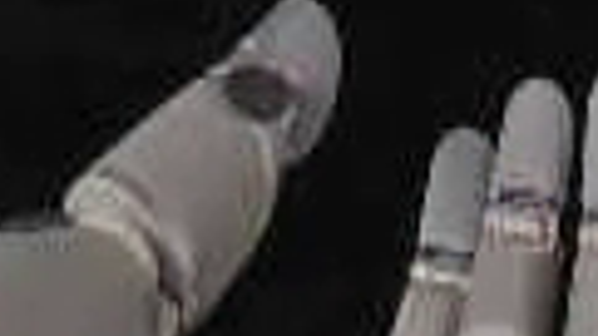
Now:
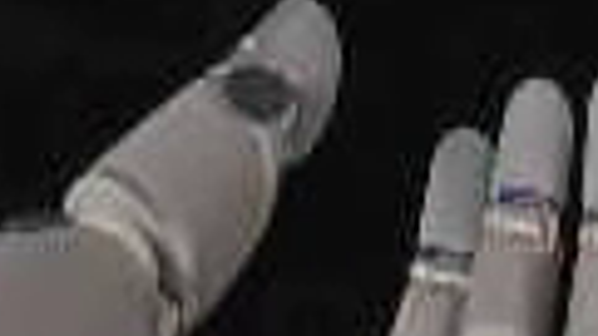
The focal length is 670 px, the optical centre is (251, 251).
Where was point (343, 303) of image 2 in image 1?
[348, 300]
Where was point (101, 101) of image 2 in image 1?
[103, 99]
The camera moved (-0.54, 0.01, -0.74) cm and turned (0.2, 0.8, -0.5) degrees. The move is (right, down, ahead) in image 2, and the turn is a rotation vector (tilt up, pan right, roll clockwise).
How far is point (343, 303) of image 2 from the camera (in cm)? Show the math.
Same point in image 1: (348, 300)
Lens distortion: too large to triangulate
Estimated depth ≈ 67.9 cm
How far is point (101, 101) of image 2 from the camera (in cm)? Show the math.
Same point in image 1: (103, 99)
Lens distortion: too large to triangulate
Estimated depth ≈ 82.7 cm
